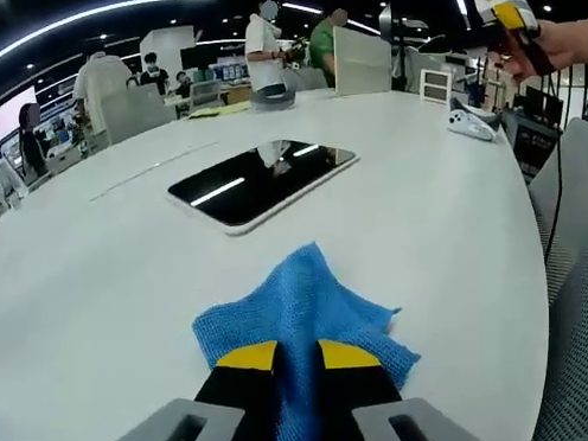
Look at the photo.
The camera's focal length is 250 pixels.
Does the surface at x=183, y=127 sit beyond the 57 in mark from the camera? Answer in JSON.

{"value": false}

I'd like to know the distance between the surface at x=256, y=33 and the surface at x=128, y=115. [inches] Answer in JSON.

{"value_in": 40.2}

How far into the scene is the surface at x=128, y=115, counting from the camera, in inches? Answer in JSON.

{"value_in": 49.1}

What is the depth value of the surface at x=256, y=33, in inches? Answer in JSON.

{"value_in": 54.1}

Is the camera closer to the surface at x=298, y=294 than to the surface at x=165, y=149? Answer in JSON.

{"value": true}

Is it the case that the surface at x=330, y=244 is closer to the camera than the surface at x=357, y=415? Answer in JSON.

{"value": false}

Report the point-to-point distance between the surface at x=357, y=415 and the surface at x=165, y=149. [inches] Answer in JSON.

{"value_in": 23.5}

